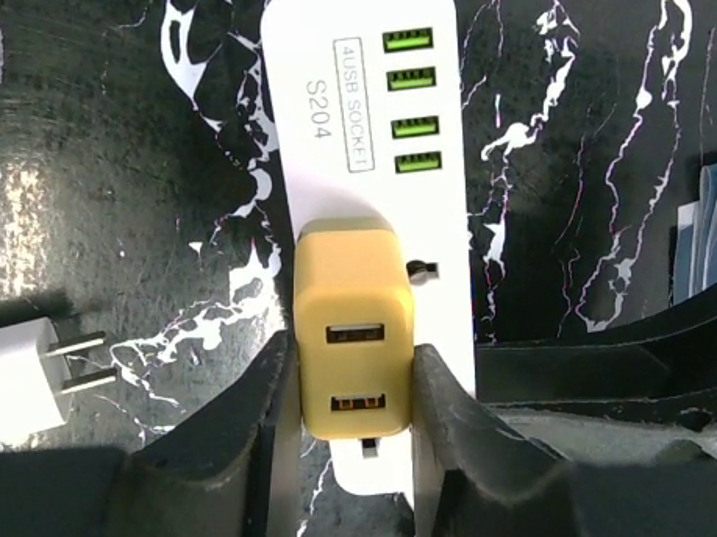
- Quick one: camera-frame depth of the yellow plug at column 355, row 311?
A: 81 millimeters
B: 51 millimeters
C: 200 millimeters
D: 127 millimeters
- D
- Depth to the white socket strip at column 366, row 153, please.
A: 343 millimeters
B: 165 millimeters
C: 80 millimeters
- B
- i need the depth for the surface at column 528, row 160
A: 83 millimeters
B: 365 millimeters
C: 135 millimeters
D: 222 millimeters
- D
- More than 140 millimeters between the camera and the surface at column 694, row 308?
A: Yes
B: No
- A
